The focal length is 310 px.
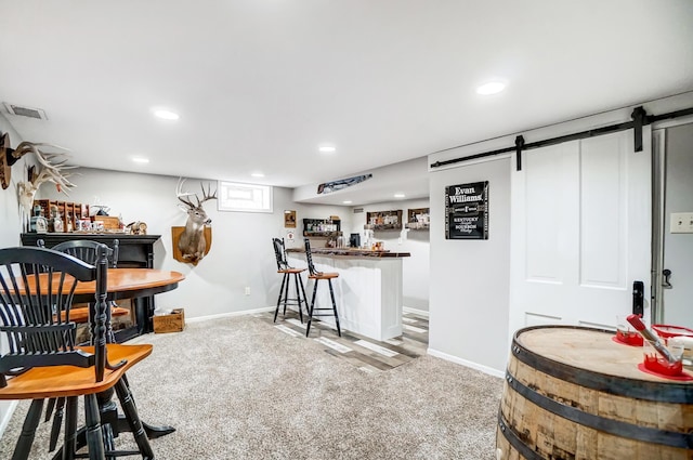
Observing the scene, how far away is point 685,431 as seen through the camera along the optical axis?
2.42ft

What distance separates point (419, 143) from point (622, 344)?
2.36 meters

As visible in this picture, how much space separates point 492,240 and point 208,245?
4.07m

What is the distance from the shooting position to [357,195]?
516 cm

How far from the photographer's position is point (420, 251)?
561 cm

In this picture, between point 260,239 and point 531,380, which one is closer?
point 531,380

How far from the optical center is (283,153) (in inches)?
136

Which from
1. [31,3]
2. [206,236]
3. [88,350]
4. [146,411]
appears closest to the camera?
[31,3]

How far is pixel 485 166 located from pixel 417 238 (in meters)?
2.79

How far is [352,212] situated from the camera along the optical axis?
273 inches

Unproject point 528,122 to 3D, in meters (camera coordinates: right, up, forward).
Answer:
(1.47, 0.86, 2.51)

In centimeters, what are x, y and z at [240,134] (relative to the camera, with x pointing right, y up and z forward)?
(-96, 87, 283)

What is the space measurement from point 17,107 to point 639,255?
14.5 ft

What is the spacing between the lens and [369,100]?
2.12 meters

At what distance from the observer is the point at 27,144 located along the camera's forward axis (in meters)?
2.52

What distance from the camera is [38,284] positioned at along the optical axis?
1.11 metres

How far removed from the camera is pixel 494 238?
2.91 m

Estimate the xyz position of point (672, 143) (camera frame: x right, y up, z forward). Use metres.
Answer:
(2.13, 0.56, 2.03)

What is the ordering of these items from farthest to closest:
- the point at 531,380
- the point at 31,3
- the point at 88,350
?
the point at 88,350
the point at 31,3
the point at 531,380

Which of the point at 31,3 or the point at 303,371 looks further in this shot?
the point at 303,371

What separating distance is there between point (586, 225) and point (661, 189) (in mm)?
459

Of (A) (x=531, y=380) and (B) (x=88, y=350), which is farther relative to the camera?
(B) (x=88, y=350)

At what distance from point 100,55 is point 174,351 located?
3085mm
